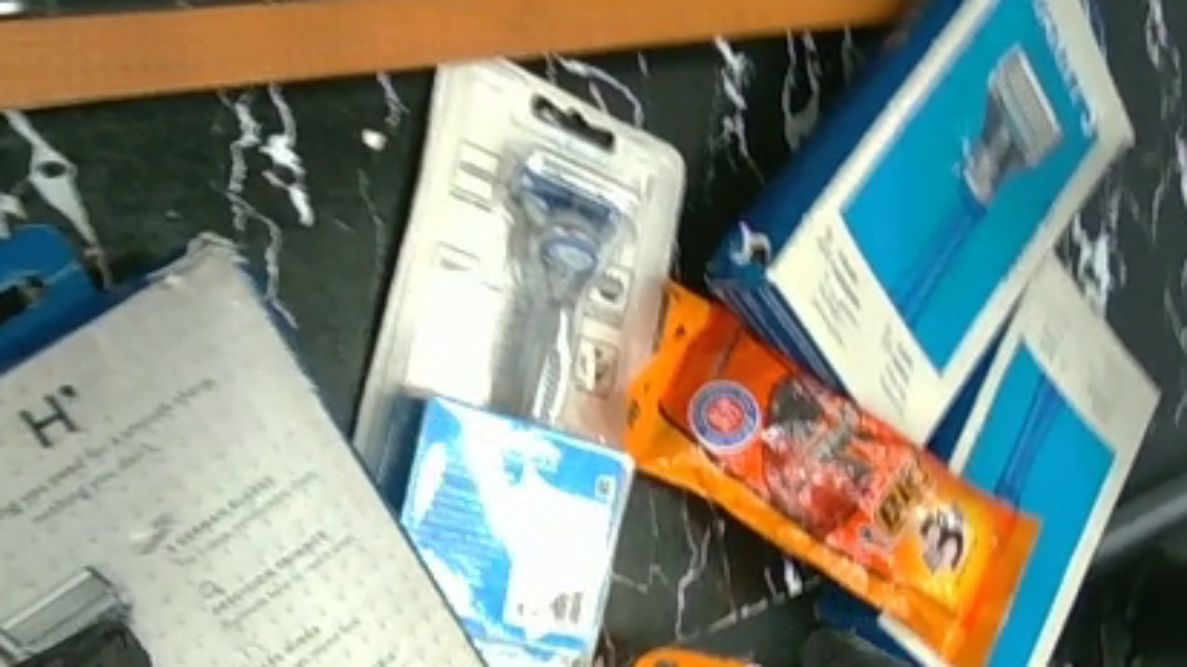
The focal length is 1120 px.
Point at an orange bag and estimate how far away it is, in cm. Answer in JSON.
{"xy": [731, 424], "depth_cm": 39.7}
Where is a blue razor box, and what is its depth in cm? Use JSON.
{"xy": [883, 257], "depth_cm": 41.4}
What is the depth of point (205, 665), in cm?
27.7
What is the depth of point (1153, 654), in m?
0.54
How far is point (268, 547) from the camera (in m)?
0.28
